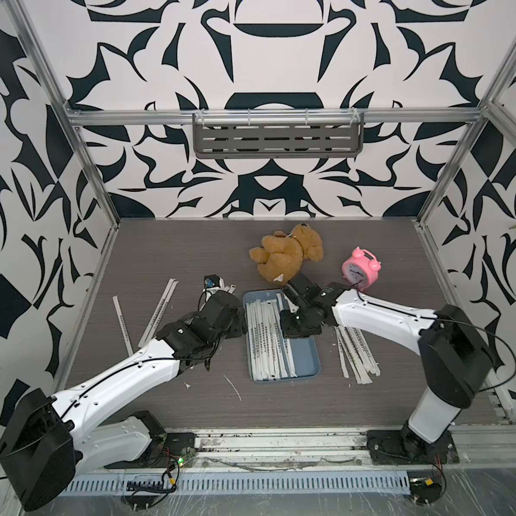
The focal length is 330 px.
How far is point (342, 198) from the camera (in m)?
1.21
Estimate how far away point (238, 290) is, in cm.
102.9
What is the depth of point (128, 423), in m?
0.62
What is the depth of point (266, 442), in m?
0.77
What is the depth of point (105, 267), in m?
1.10
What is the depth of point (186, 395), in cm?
84.6
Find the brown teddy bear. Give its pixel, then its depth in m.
(280, 256), 0.976 m
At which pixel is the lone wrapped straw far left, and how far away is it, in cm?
(116, 302), 100.2 cm
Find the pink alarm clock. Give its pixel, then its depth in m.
(360, 271), 0.993 m
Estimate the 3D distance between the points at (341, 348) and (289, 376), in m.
0.17
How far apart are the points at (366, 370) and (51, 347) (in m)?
0.87
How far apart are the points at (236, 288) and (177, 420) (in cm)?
39.9
